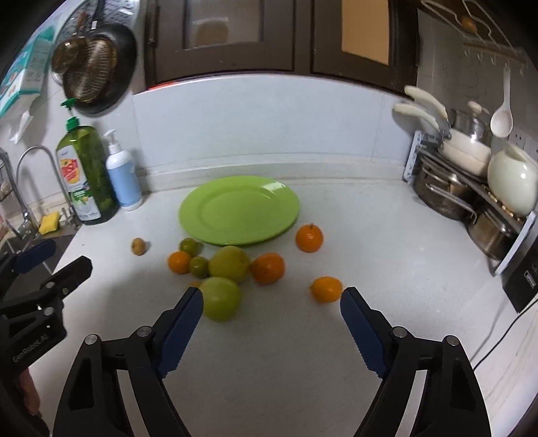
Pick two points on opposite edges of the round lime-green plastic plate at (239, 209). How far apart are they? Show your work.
Actual size ≈ 22.1 cm
Opposite edges: (178, 210), (300, 210)
Apparent size = 300 - 178 = 122 px
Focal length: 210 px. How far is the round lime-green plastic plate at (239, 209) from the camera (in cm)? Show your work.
Depth = focal length · actual size / apparent size = 210 · 22.1 / 122 = 38.0 cm
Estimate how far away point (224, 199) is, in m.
0.410
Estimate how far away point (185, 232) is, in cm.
34.2
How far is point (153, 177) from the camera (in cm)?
43.4
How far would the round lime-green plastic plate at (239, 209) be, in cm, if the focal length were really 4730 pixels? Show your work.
Depth = focal length · actual size / apparent size = 4730 · 22.1 / 122 = 856.8 cm
